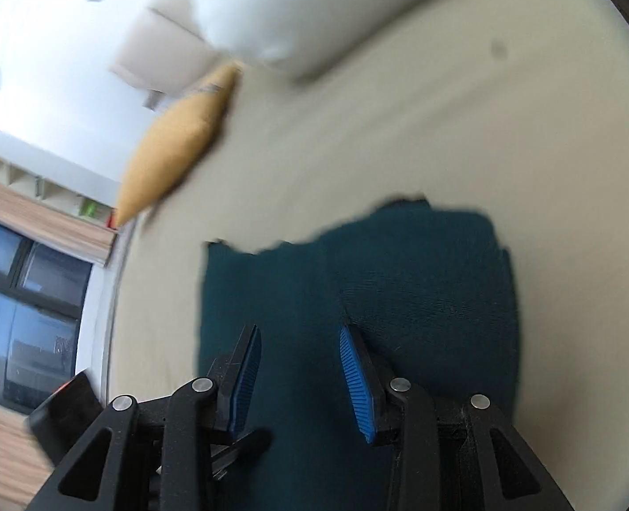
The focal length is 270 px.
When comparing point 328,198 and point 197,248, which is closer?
point 328,198

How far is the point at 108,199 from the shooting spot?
1.830m

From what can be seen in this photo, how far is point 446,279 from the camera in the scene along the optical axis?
10.9 cm

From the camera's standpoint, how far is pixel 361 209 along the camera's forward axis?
0.170 meters

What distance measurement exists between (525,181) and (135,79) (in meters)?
1.969

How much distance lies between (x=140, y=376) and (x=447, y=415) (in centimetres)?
49.6

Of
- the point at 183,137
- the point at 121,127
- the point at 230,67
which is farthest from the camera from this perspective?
the point at 121,127

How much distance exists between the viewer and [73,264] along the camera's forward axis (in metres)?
2.003

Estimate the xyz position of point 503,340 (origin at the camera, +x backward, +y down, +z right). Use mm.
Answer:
(-86, 33, 76)

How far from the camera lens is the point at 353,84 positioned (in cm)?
21.6

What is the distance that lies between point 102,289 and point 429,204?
2963 mm

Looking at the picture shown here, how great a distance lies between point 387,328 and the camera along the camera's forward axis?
118 mm

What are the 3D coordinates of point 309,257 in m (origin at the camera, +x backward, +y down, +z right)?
(-0.169, 0.001, -0.003)

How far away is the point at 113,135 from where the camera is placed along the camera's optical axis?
5.264ft

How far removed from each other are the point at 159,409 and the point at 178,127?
551 millimetres

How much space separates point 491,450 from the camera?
0.045m

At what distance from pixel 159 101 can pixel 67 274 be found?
1962 mm

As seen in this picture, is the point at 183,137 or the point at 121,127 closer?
the point at 183,137

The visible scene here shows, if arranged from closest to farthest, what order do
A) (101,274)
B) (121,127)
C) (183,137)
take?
(183,137), (121,127), (101,274)

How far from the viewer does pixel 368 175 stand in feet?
0.573

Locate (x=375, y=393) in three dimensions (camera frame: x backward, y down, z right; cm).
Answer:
(-7.1, 4.0, 1.8)

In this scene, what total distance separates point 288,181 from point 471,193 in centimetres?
15.9

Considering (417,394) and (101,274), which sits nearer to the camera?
(417,394)
